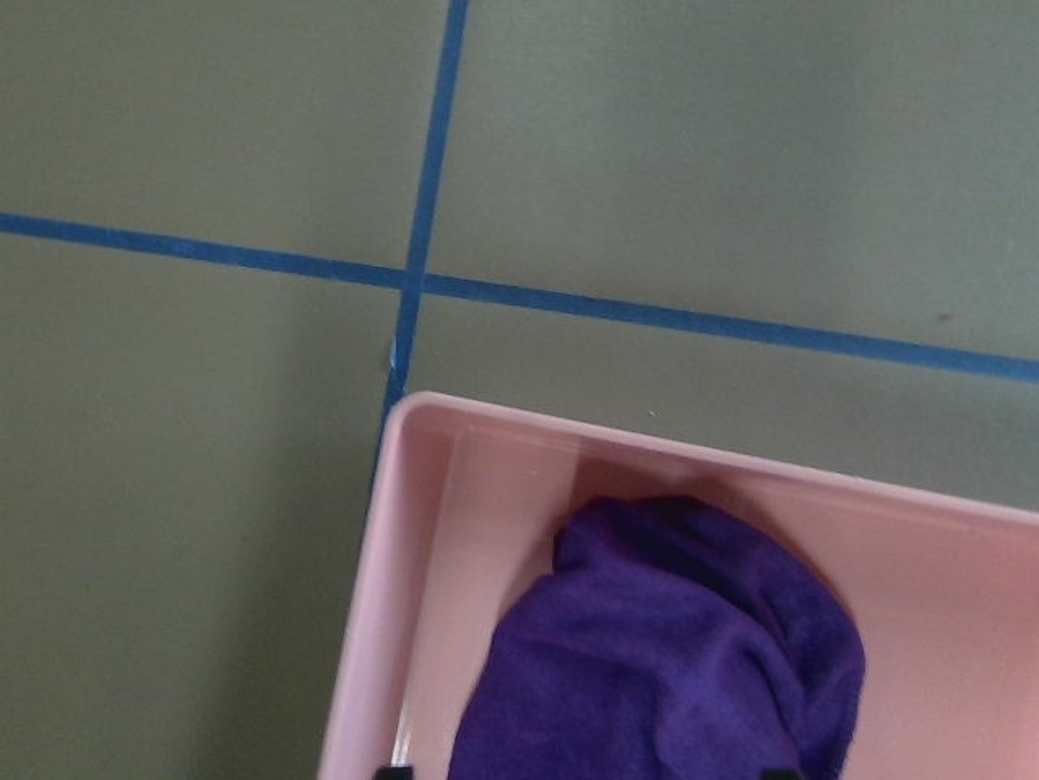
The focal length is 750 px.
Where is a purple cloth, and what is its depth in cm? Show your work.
Location: (682, 652)
Opposite edges: (492, 638), (859, 638)
Size in the image = 859 - 492 = 367 px
Physical size ~ 16.3 cm
Depth = focal length * physical size / size in the image = 750 * 16.3 / 367 = 33.3 cm
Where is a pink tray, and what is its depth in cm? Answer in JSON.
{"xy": [489, 489], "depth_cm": 36.5}
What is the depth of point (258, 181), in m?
0.39
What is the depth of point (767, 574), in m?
0.34
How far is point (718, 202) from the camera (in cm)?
37.5
